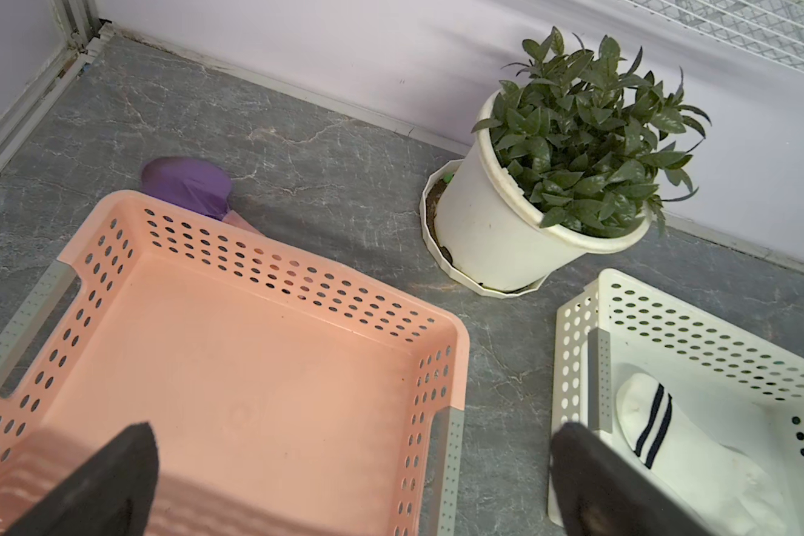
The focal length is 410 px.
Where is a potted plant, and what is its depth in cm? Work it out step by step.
Pixel: (552, 190)
Endpoints: (479, 116), (649, 223)
Apparent size = √((649 - 479)² + (223 - 116)²) = 201 px
True size ≈ 16.2 cm
Distance from the camera = focal length × true size / apparent size = 410 × 16.2 / 201 = 33.0 cm
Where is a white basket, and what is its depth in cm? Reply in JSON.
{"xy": [754, 395], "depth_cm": 44.2}
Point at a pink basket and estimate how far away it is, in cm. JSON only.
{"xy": [289, 371], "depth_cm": 35.3}
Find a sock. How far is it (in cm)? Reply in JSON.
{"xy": [718, 481], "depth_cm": 38.8}
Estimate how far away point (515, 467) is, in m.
0.364
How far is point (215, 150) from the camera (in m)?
0.449
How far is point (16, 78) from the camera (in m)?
0.453
